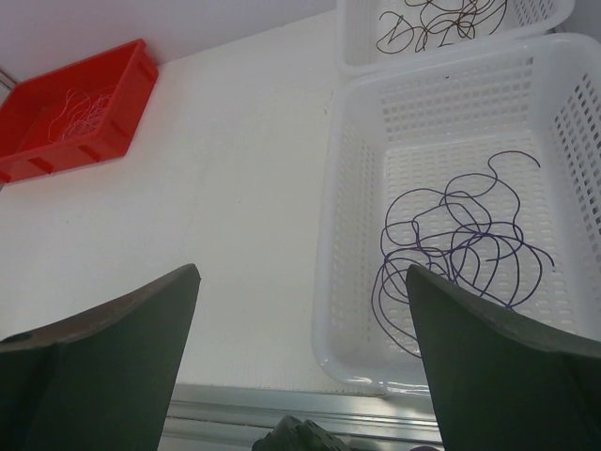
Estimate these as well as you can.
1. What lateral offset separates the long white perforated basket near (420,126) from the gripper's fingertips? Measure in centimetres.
Right 15.3 centimetres
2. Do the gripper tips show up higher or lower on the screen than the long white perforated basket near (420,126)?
Lower
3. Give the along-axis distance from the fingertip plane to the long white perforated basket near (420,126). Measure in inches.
12.6 inches
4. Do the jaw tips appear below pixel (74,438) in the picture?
No
